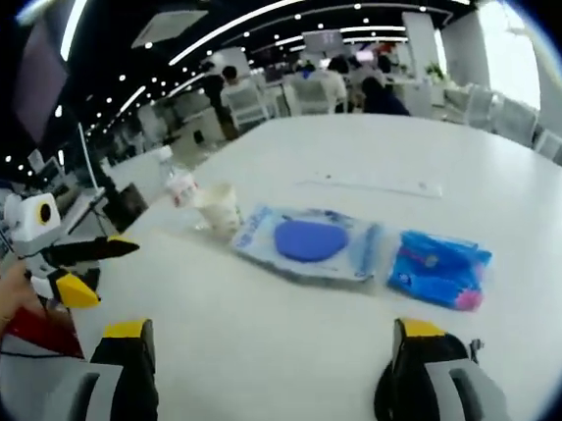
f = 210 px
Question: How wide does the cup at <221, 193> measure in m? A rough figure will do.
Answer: 0.06 meters

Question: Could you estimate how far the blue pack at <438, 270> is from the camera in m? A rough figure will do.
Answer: 0.18 meters

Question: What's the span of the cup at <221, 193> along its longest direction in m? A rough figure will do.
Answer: 0.09 meters

